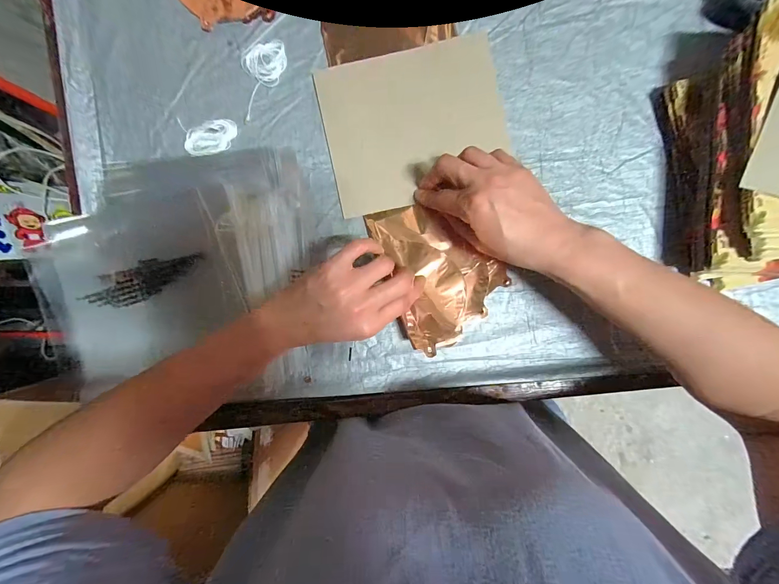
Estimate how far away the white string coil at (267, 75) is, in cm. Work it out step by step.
Opposite edges: (245, 51), (249, 121)
True span ~ 7.8 cm
Span in the image = sqrt((249 - 245)**2 + (121 - 51)**2) = 70 px
Focal length ~ 330 px
Distance = focal length * true span / span in the image = 330 * 7.8 / 70 = 36.8 cm
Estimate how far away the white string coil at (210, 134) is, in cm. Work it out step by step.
Opposite edges: (180, 126), (237, 128)
True span ~ 6.5 cm
Span in the image = sqrt((237 - 180)**2 + (128 - 126)**2) = 57 px
Distance = focal length * true span / span in the image = 330 * 6.5 / 57 = 37.6 cm
